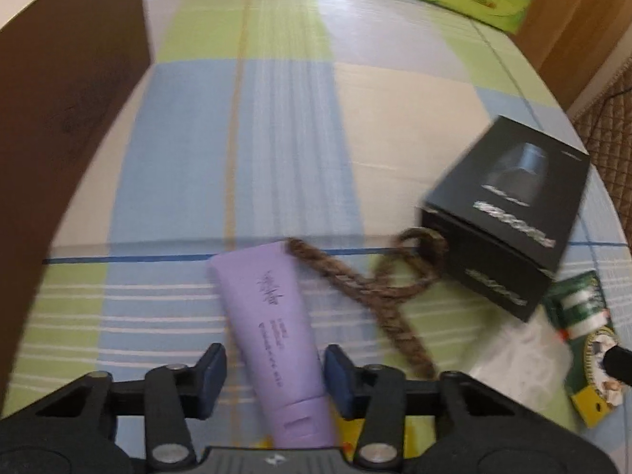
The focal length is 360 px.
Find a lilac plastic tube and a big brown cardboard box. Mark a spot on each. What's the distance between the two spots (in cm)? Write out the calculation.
Lilac plastic tube: at (278, 333), depth ~ 15.1 cm
Big brown cardboard box: at (11, 161), depth ~ 12.6 cm
Offset across the image ~ 14.5 cm
Depth offset = 15.1 - 12.6 = 2.5 cm
Distance = sqrt(offset across the image**2 + depth offset**2) = sqrt(14.5**2 + 2.5**2) = 14.7 cm
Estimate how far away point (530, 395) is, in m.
0.142
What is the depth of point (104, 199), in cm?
19.2
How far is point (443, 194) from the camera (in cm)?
16.1
